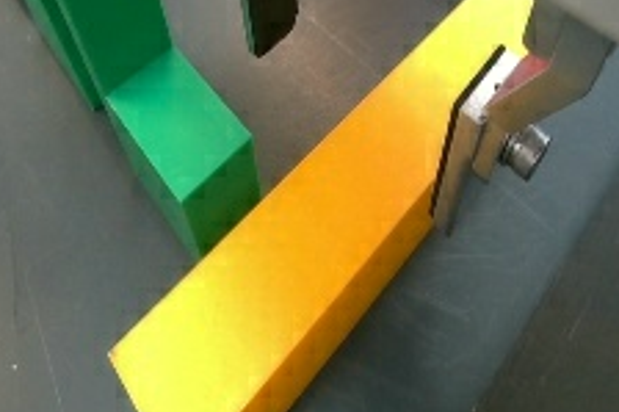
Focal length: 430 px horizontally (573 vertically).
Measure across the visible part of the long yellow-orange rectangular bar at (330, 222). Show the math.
Physical size ≈ 5.0 cm
Edge pixels: (281, 183), (393, 273)
Size in pixels = √((393 - 281)² + (273 - 183)²) = 144 px
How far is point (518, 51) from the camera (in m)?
0.179
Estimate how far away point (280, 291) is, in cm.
13.2
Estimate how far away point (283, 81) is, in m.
0.223
